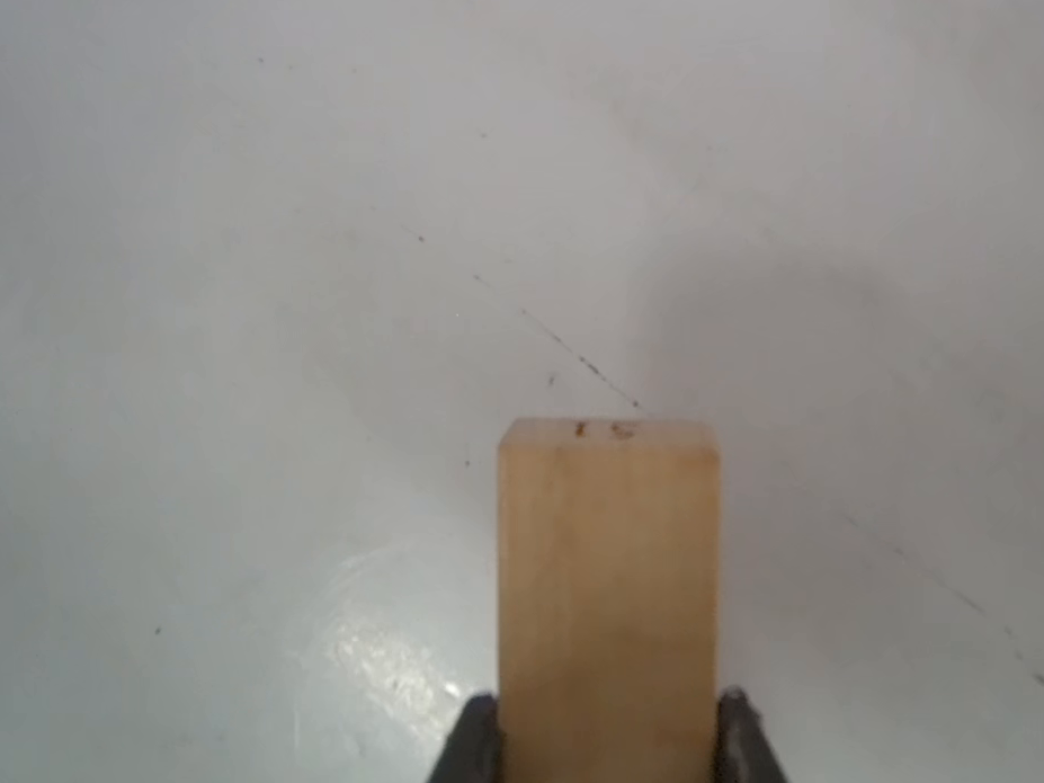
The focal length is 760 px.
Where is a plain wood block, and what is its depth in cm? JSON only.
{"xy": [607, 487], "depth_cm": 8.3}
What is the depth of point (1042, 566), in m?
0.117
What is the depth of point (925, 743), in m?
0.121
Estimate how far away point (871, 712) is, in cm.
12.2
